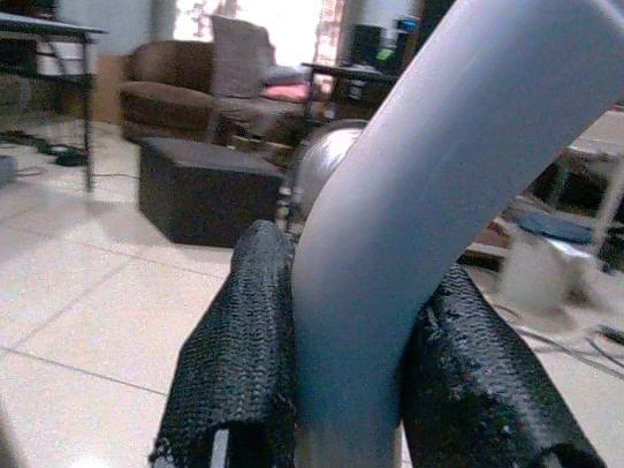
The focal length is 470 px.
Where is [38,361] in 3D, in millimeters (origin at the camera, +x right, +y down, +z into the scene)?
(-551, 256, 930)

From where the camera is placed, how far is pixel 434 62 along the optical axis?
6.4 centimetres

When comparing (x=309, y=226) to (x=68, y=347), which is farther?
(x=68, y=347)

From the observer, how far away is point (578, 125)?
0.063 meters

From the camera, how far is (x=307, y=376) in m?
0.073

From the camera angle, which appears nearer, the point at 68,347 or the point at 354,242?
the point at 354,242

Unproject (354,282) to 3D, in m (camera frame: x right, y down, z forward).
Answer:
(0.006, 0.007, 0.068)

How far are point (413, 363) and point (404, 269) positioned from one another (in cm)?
1.5

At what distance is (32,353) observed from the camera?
945mm

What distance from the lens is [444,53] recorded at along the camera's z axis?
6.3 cm

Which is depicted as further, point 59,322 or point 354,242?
point 59,322

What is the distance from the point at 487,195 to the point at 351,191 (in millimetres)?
18

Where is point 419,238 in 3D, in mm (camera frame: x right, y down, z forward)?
(15, 0, 65)

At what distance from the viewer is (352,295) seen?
6.8 cm

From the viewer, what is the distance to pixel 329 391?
7.3cm

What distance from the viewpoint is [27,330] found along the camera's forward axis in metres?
1.001

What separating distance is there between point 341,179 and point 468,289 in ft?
0.090

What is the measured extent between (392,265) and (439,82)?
0.026m

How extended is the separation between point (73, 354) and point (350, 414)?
1.043 m

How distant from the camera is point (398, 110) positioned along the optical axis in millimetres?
66
